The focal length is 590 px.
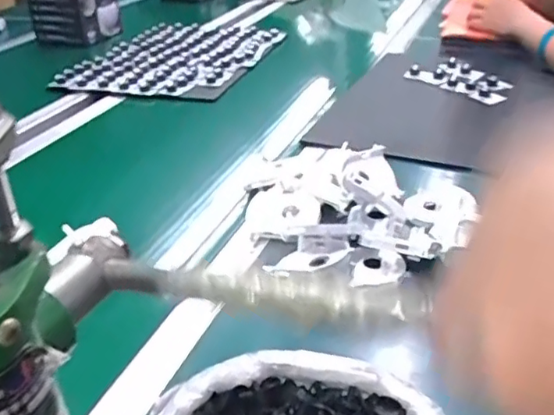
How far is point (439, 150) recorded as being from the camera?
1247mm

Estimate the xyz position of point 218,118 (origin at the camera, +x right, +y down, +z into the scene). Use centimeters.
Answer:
(-10.7, -16.3, 109.1)

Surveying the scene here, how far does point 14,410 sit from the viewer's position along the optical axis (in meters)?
0.19

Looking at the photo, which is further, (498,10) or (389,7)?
(389,7)

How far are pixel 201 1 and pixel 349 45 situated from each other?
60.5cm

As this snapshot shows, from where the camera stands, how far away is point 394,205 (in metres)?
0.63

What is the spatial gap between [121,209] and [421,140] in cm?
65.8

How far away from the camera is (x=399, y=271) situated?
0.60m

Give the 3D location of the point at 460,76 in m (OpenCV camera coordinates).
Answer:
(0.335, -0.239, 1.081)

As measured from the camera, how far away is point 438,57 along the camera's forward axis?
1.18 m

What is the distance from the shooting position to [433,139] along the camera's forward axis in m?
1.22

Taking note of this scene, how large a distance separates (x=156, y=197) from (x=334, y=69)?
3.966ft

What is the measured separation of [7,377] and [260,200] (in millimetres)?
523

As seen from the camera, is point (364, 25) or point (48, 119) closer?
point (48, 119)

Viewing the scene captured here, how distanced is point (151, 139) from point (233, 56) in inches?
9.61

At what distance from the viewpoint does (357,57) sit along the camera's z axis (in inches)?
85.92

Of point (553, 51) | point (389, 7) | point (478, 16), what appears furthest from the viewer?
point (389, 7)

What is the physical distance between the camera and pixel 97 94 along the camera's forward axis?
1.08 meters

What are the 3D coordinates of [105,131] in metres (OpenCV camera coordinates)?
(-0.329, -0.146, 1.137)

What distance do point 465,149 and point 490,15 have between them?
0.26m

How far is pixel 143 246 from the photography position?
4.366ft

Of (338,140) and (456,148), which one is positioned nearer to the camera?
(456,148)

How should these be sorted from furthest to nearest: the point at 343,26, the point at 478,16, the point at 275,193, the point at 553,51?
the point at 343,26
the point at 478,16
the point at 553,51
the point at 275,193
